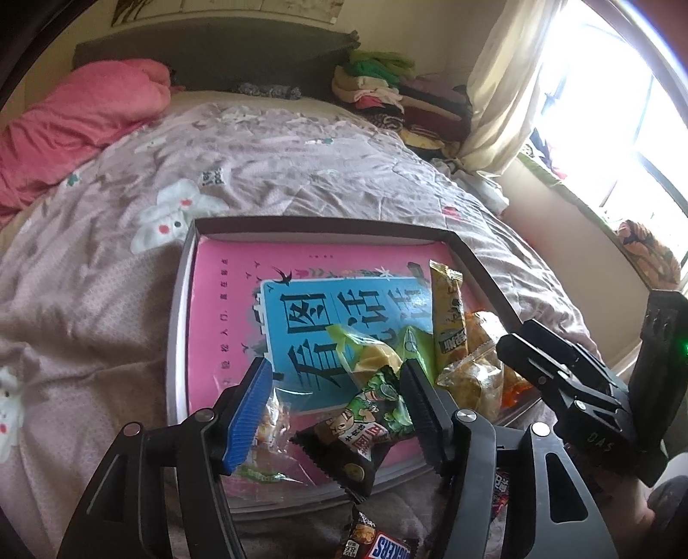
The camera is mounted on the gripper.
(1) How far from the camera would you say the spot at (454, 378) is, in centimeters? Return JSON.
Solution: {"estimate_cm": 16.1}
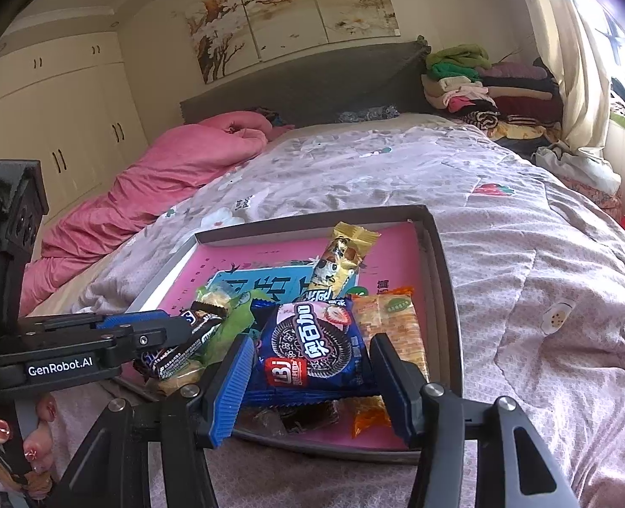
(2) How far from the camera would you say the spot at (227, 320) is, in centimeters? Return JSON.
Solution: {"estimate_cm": 18.3}
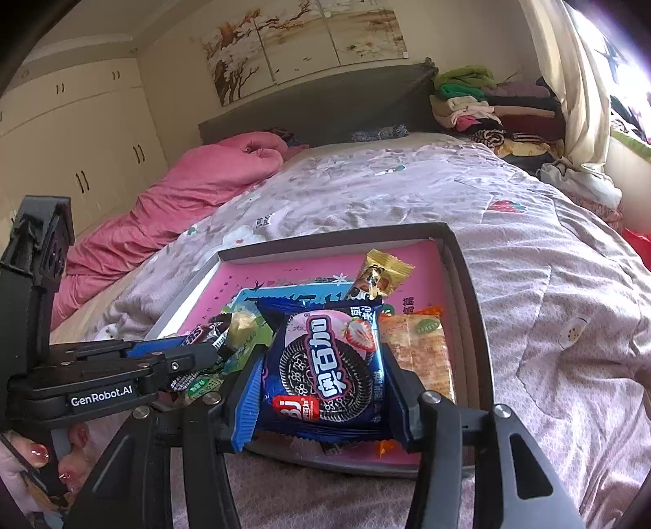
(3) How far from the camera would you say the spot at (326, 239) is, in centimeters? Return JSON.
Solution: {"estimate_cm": 28.7}
